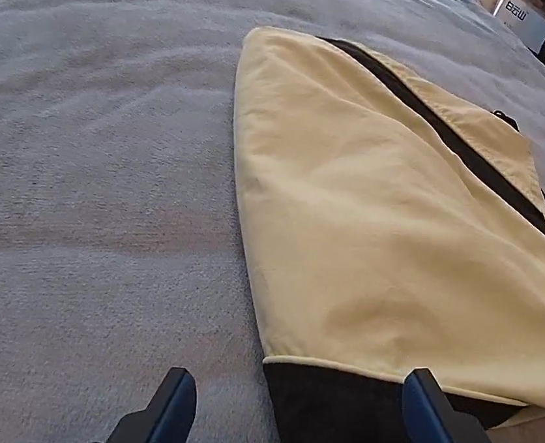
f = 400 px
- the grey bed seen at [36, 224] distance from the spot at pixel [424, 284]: 22.6 centimetres.
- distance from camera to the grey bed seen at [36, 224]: 21.8 centimetres.
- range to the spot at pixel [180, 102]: 30.9 centimetres.
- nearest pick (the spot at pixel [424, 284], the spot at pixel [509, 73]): The spot at pixel [424, 284].
